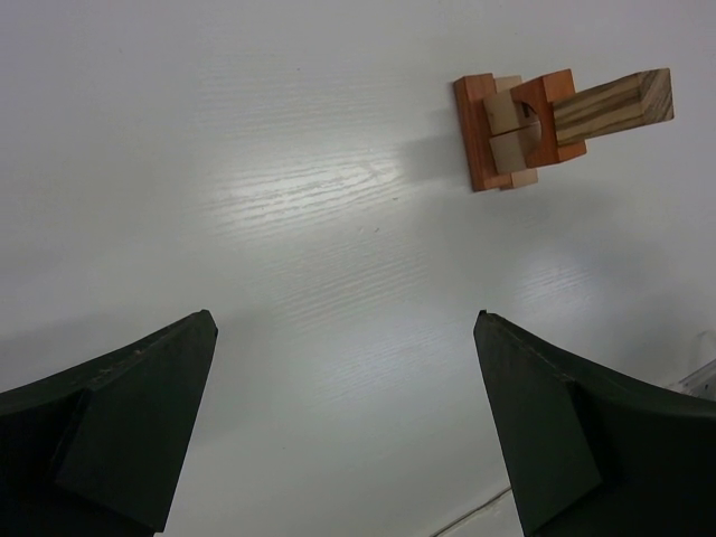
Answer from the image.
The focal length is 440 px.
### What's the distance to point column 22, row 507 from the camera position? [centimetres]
I'd estimate 6.8 centimetres.

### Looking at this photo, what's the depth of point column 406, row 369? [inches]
That's 13.4 inches.

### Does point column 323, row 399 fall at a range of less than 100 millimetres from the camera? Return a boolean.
False

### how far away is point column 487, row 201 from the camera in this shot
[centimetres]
36.6 centimetres or so.

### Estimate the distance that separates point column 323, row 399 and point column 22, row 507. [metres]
The distance is about 0.252 metres.

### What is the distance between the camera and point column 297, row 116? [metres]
I'd estimate 0.293 metres.

